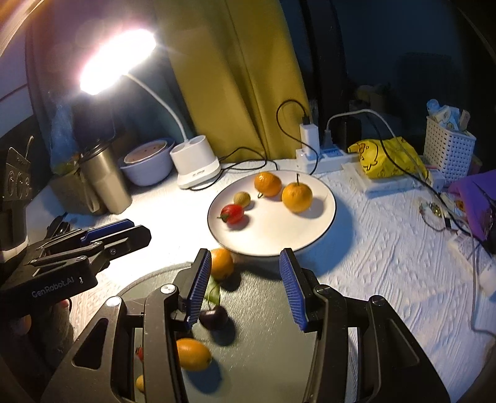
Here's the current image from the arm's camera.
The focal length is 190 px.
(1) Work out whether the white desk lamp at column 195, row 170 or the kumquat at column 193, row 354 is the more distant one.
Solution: That's the white desk lamp.
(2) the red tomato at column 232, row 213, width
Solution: Probably around 3.0 cm.
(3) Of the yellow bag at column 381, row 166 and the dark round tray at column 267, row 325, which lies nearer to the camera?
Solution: Should be the dark round tray.
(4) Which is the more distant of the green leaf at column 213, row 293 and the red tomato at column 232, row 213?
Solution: It would be the red tomato.
